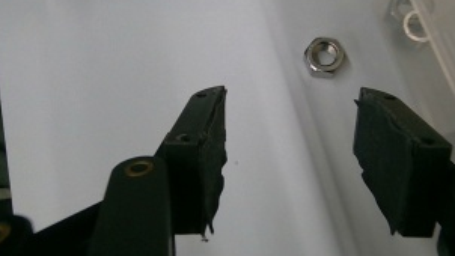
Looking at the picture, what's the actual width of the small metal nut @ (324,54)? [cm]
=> Approximately 2.2 centimeters
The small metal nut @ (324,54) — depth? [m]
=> Approximately 0.197 meters
